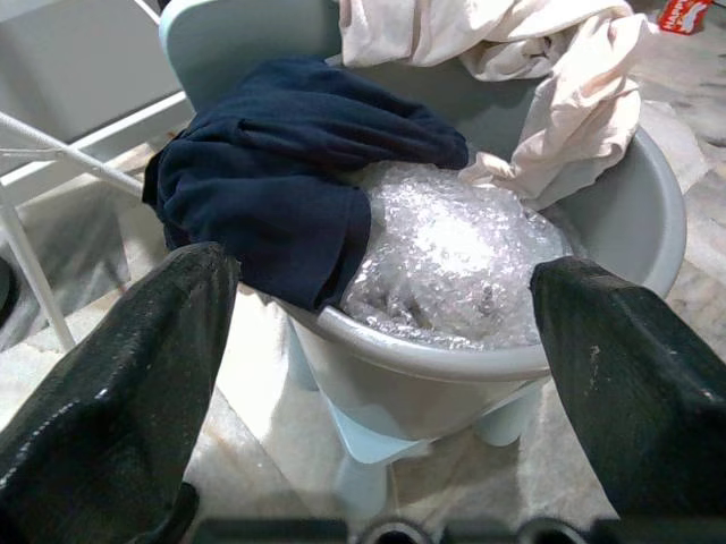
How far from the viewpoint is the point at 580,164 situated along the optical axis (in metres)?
0.375

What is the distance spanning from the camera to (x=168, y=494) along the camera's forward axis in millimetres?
72

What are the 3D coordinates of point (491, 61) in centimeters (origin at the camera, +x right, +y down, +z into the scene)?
(10.9, -17.3, 38.7)

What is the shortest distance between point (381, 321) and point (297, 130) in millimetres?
132

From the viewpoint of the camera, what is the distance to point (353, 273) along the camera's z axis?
0.879ft

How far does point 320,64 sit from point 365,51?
0.065 meters

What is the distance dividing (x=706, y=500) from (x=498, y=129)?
1.369 ft

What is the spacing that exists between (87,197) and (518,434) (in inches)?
39.82

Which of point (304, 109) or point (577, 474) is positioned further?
point (577, 474)

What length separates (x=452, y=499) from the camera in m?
0.726

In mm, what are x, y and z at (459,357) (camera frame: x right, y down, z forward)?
(49, 45, 230)

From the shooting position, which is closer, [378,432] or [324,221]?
[324,221]

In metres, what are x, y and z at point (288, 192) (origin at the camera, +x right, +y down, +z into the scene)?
(-0.044, -0.044, 0.273)

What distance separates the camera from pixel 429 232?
0.882 ft

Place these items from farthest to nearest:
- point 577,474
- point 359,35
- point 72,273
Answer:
point 72,273
point 577,474
point 359,35

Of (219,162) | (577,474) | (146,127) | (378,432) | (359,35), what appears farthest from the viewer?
(577,474)

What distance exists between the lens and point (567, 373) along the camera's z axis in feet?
0.288

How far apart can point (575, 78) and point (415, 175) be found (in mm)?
158

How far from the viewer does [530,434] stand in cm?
78.0

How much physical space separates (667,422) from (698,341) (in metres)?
0.013

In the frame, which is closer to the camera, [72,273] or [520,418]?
[520,418]

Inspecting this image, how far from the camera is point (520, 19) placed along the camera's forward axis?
0.367 meters

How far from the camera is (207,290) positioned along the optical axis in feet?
0.275
